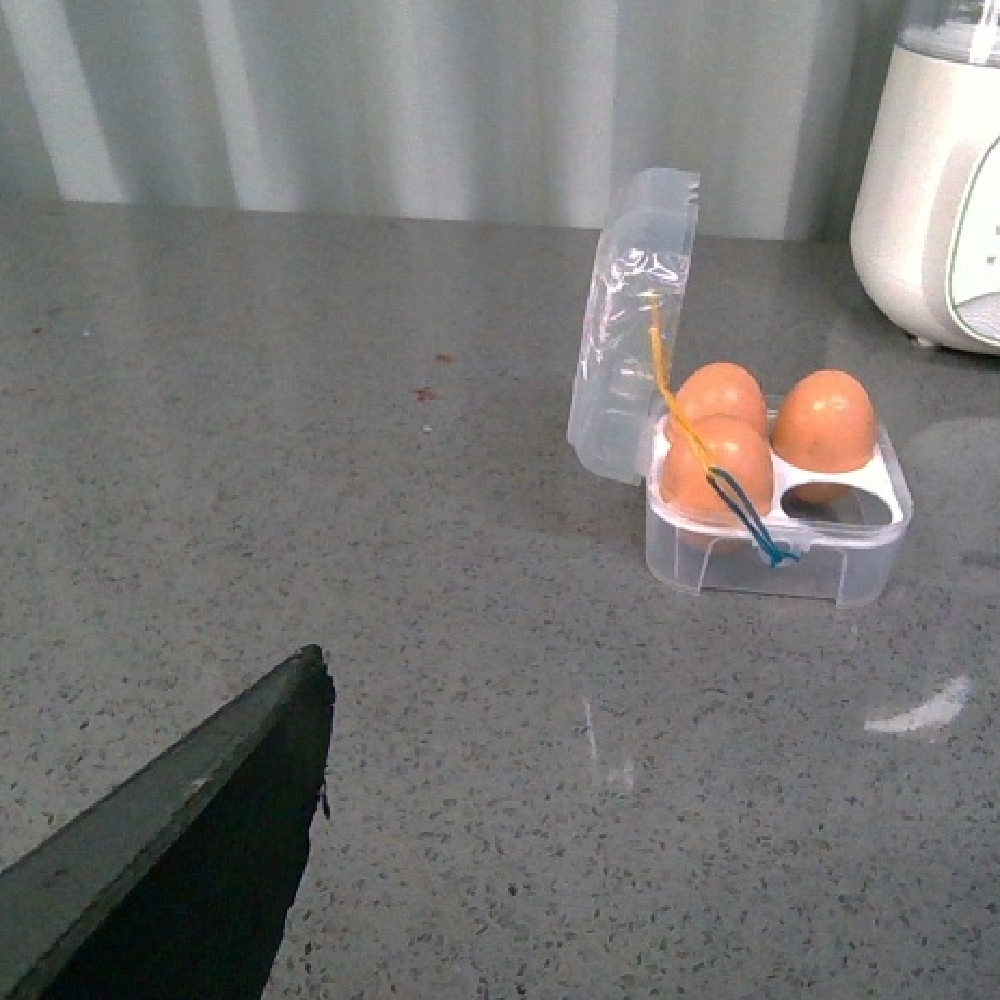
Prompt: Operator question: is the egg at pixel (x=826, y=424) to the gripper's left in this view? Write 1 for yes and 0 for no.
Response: 0

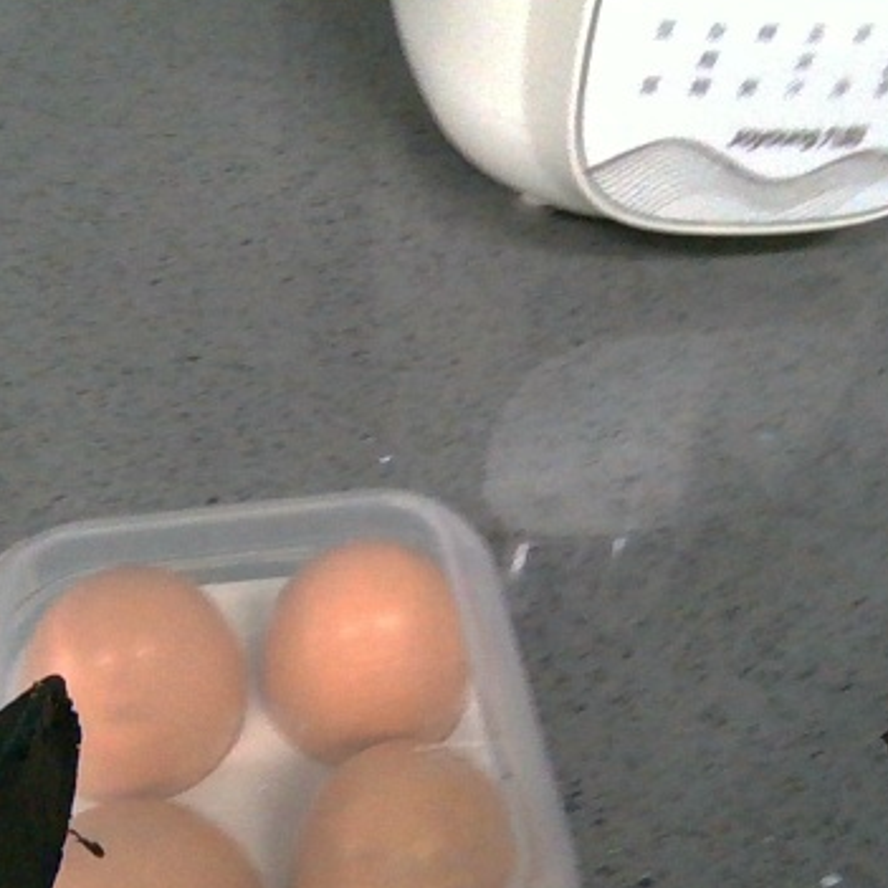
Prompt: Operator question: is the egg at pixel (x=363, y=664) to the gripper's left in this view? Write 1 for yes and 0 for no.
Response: 1

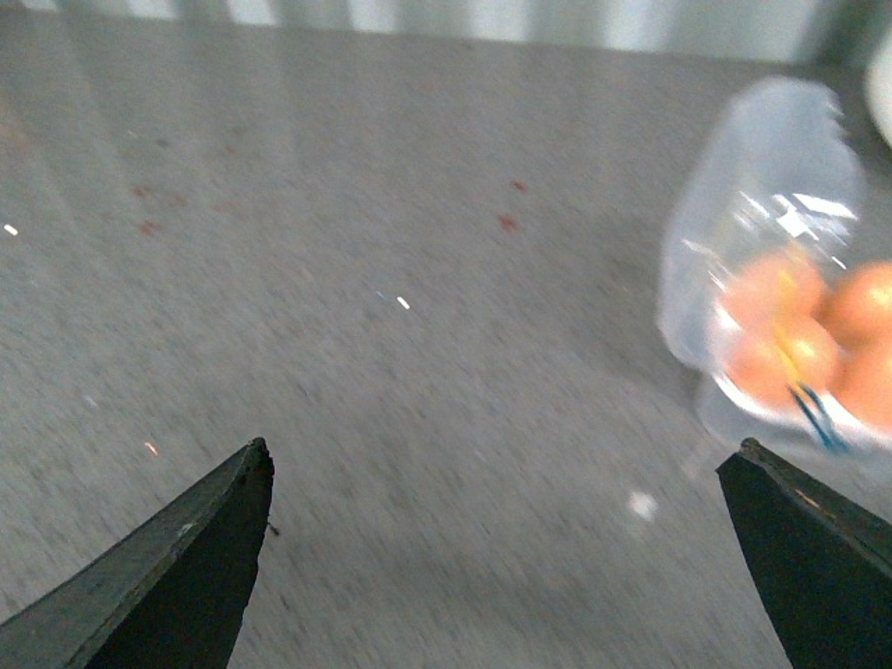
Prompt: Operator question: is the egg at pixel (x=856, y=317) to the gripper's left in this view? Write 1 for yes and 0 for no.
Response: 0

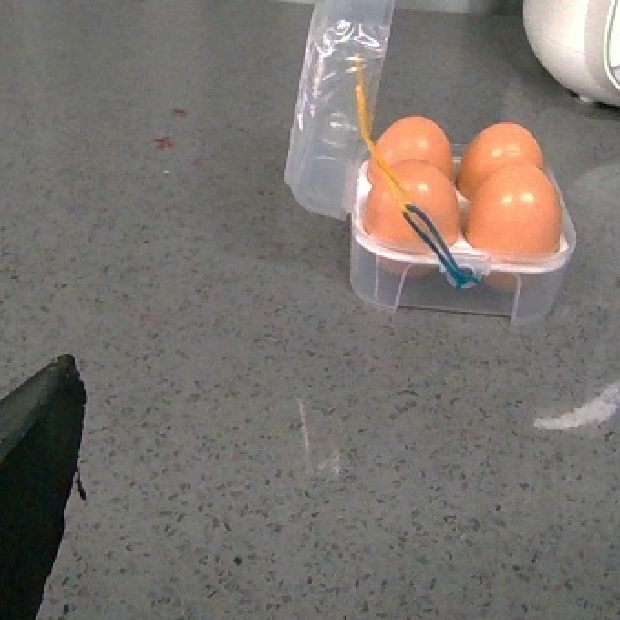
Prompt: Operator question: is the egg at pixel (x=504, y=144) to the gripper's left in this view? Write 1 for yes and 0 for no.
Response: 0

